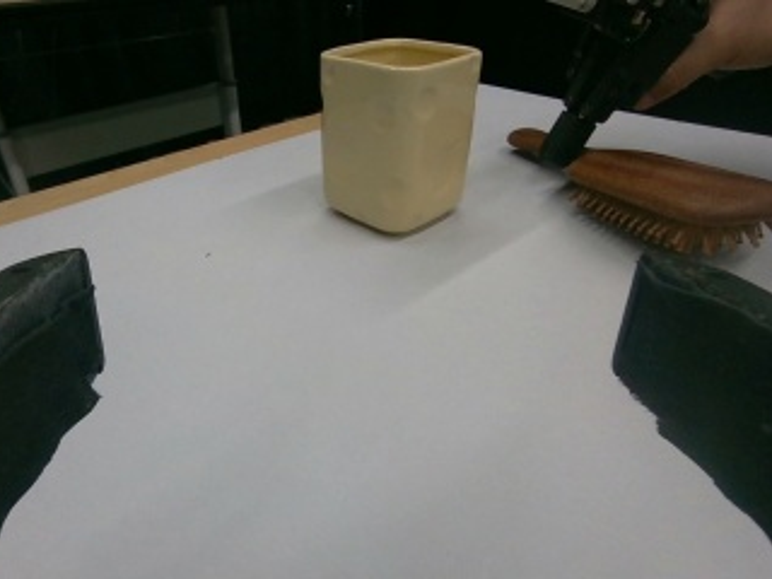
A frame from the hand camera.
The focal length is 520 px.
required jaw opening for the cream square cup seen at (x=396, y=80) (centimetres)	10
estimated depth of the wooden hairbrush seen at (x=691, y=206) (centimetres)	30
